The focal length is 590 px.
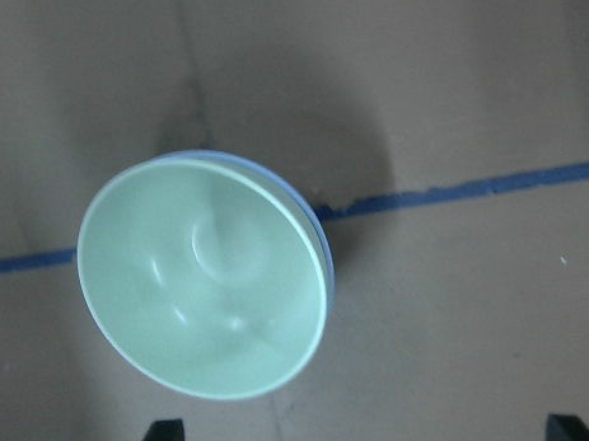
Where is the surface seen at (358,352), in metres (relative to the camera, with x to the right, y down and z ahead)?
(0.040, 0.084, 0.371)

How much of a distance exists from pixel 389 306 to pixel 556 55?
6.74 inches

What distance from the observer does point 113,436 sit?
421 mm

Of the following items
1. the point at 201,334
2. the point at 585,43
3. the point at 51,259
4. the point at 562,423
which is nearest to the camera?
the point at 562,423

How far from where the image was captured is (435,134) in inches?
12.85

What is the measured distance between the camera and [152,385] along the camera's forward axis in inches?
15.97

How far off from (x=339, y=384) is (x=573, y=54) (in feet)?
0.787

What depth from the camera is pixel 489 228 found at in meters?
0.335

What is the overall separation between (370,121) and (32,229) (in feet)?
0.749

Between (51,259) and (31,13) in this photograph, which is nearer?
(31,13)

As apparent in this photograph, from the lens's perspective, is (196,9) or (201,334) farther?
(201,334)

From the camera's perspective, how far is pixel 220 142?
1.150 feet

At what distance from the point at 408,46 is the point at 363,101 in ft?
0.126

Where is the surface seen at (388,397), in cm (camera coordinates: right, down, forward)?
(6.0, 11.3, 37.6)

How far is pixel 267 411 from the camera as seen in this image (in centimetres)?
39.5

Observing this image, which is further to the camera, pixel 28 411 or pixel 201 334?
pixel 28 411

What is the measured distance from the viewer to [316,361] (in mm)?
378

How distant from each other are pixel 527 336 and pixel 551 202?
0.083m

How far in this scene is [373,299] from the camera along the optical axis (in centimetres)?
36.0

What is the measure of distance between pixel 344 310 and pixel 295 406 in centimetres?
7.7

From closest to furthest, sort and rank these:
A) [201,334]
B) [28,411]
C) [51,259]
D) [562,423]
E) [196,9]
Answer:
[562,423], [196,9], [201,334], [51,259], [28,411]

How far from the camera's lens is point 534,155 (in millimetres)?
320

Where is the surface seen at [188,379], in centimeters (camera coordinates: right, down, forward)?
(-5.9, 9.0, 33.6)
